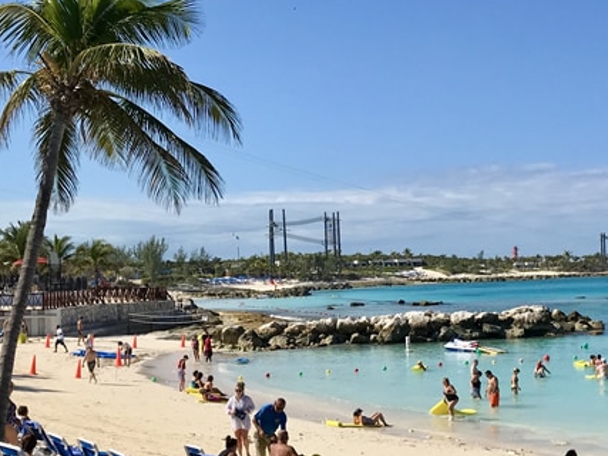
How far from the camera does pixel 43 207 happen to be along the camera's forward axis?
1440 centimetres

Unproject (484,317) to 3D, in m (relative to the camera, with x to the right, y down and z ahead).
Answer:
(9.91, 4.87, 56.86)

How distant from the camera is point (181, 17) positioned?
48.7ft

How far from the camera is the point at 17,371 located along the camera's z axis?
34955mm

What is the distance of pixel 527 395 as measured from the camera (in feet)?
97.7

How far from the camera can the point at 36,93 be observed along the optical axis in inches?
560

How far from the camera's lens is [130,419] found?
75.3 ft

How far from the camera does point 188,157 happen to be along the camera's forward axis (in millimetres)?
14410

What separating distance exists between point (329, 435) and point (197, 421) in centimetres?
363

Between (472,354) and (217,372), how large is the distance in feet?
39.9

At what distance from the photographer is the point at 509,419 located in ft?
80.5

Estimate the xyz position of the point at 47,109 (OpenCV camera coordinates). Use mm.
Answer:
(-3383, -1560, 14355)

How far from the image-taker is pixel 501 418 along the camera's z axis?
24814 mm

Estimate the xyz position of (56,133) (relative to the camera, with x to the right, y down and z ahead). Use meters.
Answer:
(-3.23, -1.22, 14.15)

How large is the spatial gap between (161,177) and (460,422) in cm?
1234

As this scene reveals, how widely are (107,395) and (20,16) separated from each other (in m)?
15.8
